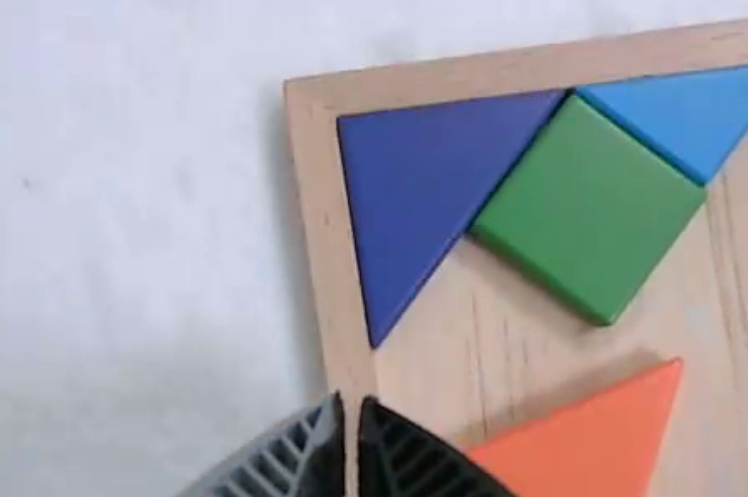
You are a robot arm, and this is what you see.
Question: How wide must the gripper open to fit around the green square?
1: 1.6 cm 2: 3.4 cm
Answer: 2

Question: What is the depth value of the dark blue triangle at (414, 192)?
1: 9.9 cm 2: 15.4 cm
Answer: 2

Question: What's the depth of the light blue triangle at (686, 109) in this frame?
1: 8.6 cm 2: 4.7 cm 3: 29.0 cm 4: 15.8 cm
Answer: 4

Question: what depth is the green square at
1: 15.4 cm 2: 29.1 cm 3: 4.4 cm 4: 8.2 cm
Answer: 1

